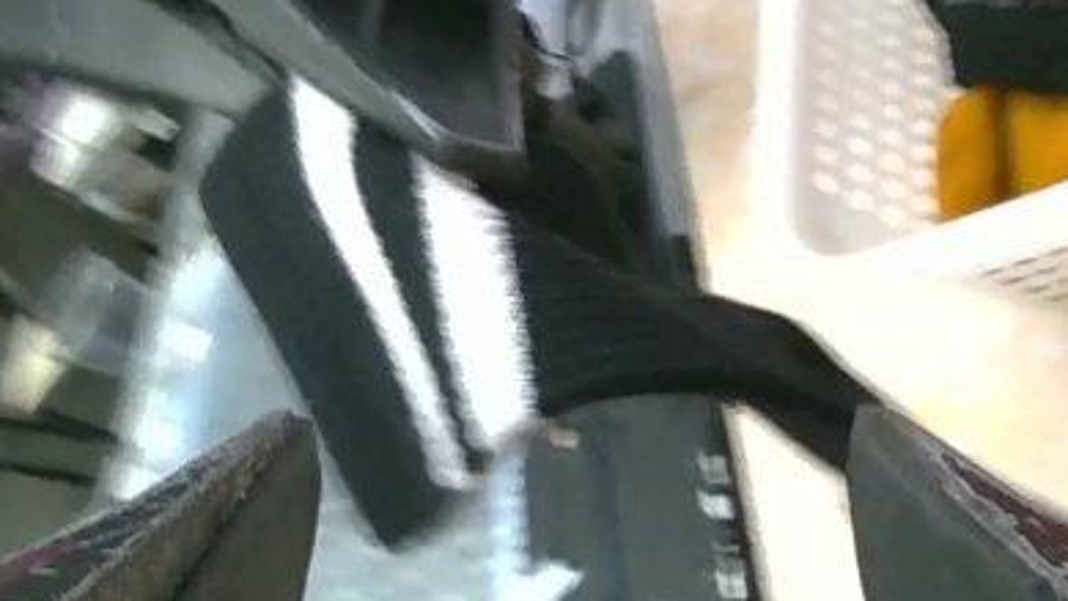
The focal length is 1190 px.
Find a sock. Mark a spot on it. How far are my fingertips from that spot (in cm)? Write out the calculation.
Where the fingertips would meet: at (583, 433), depth ~ 14.9 cm
Sock: at (457, 327), depth ~ 16.3 cm
Forward = object depth - fingertip depth = 16.3 - 14.9 = 1.4 cm
Right of the fingertips ~ -1.8 cm
Down from the fingertips ~ -1.2 cm
Total distance = sqrt(forward**2 + right**2 + down**2) = sqrt(1.4**2 + (-1.8)**2 + (-1.2)**2) = 2.6 cm
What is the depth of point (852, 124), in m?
0.384
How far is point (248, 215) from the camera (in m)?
0.188
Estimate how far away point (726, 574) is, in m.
0.446
